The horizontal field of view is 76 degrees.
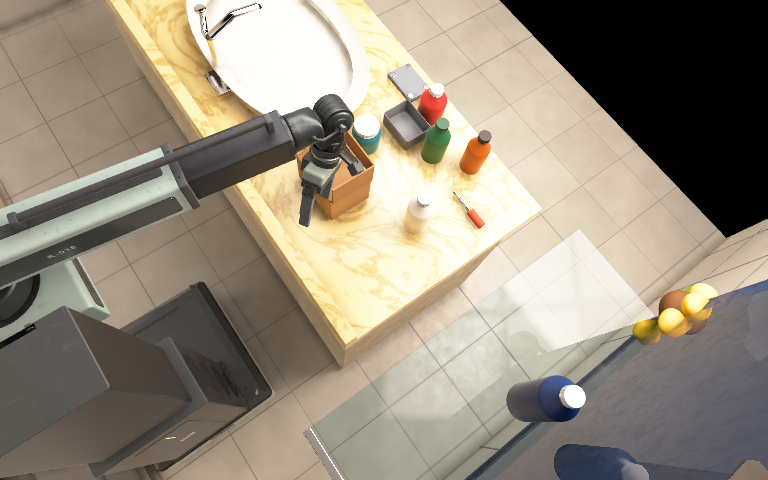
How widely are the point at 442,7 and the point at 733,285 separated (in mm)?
2170

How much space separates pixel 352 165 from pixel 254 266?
1444 mm

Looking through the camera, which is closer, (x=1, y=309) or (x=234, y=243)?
(x=1, y=309)

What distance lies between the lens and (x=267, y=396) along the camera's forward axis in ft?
6.410

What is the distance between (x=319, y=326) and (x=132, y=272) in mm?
958

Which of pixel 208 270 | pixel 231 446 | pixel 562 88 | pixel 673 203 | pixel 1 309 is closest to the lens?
pixel 1 309

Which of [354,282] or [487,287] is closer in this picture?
[354,282]

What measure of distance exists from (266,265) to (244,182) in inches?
37.11

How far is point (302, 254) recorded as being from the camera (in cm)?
145.4

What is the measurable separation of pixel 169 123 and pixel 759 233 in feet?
9.332

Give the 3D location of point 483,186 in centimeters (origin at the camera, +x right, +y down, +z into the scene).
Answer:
(31.9, -17.1, 158.7)

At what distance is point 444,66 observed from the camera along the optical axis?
9.277ft

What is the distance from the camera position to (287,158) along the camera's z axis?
964 mm

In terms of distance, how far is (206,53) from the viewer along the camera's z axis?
5.151 ft

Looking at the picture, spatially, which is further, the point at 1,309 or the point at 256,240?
the point at 256,240

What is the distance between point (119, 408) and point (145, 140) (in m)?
1.916

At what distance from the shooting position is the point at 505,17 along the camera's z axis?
2.997 m

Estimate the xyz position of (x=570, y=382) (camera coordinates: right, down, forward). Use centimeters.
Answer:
(37.3, 28.5, 99.3)

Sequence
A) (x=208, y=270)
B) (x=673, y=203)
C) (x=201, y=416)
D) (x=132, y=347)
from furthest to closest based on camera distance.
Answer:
1. (x=673, y=203)
2. (x=208, y=270)
3. (x=201, y=416)
4. (x=132, y=347)

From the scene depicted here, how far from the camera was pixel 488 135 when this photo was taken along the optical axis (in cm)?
144.2

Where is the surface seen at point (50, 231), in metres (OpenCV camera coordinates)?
(-0.543, -0.014, 0.807)

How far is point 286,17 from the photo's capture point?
173.3 centimetres

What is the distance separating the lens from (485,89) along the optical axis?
2.798 metres
